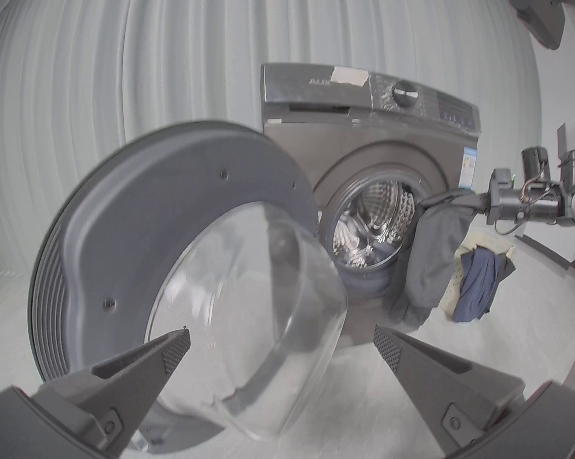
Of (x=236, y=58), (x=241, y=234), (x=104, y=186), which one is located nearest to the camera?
(x=104, y=186)

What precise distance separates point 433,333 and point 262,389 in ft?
2.631

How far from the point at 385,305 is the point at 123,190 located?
68.3 centimetres

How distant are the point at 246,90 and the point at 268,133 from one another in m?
0.565

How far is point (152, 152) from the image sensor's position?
0.342ft

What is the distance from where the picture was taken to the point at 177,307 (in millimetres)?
139

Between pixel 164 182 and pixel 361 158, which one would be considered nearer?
pixel 164 182

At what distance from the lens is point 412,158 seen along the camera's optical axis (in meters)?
0.404

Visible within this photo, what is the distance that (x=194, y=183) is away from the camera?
134mm

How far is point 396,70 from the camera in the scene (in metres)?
0.760

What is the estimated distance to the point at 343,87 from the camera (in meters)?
0.321

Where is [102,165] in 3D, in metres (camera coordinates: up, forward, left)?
(0.041, 0.089, 0.116)

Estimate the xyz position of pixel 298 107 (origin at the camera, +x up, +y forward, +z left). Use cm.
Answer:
(23.2, 33.5, -2.2)

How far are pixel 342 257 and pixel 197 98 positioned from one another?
908 mm

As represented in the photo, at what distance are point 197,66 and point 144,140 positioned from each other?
0.871m

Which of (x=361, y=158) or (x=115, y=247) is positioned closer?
(x=115, y=247)

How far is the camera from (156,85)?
0.628 metres

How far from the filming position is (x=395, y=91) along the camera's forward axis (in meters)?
0.320

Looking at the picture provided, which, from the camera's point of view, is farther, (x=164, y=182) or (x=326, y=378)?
(x=326, y=378)

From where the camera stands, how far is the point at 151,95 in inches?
25.21

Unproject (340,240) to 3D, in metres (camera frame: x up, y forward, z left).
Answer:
(-0.047, 0.789, -0.217)

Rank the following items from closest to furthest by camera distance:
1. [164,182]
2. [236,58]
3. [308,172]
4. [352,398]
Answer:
[164,182] < [308,172] < [352,398] < [236,58]

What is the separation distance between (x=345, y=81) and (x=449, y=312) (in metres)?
1.023
